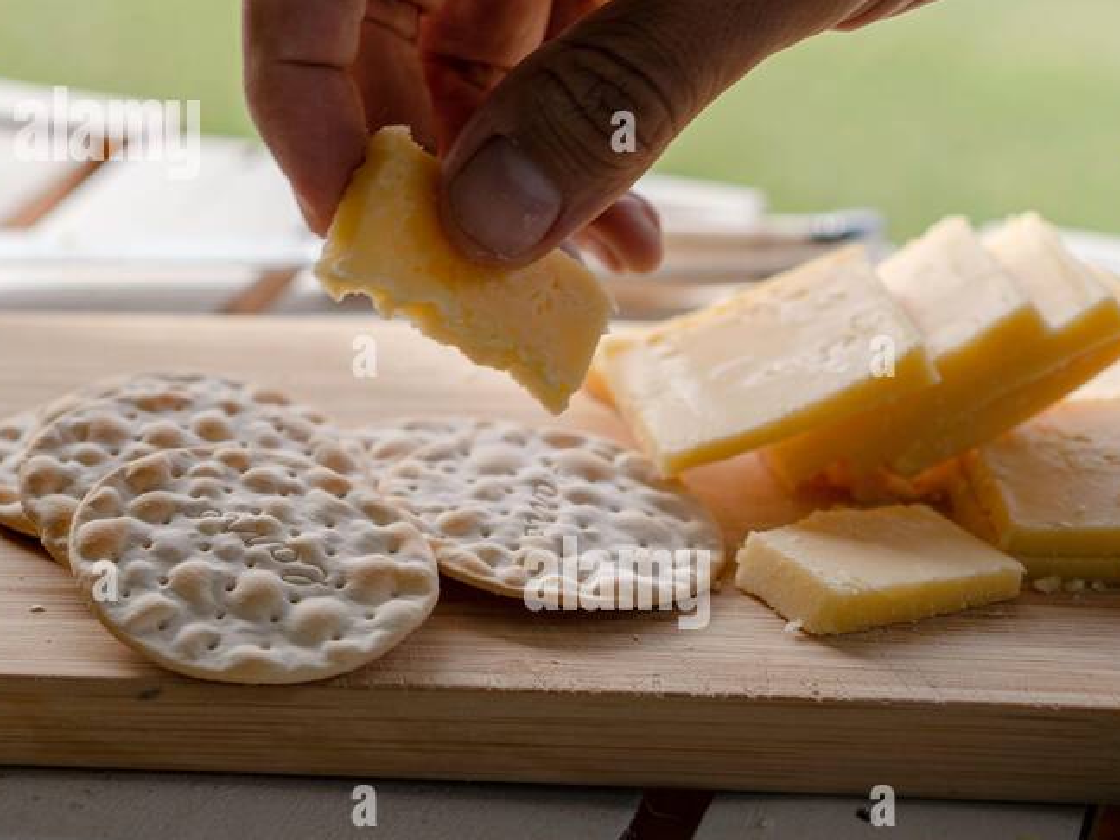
Question: The cheese slice seen at (766, 362) to the round cracker seen at (249, 562), how far?
A: 4.5 inches
B: 2.7 inches
C: 7.7 inches
D: 1.6 inches
Answer: A: 4.5 inches

Question: Pixel (935, 374) to pixel (593, 121), how far?
A: 3.1 inches
B: 6.7 inches
Answer: A: 3.1 inches

Question: Pixel (1067, 630) to pixel (360, 799), how far?
A: 8.4 inches
B: 4.9 inches
C: 1.7 inches
D: 2.9 inches
Answer: B: 4.9 inches

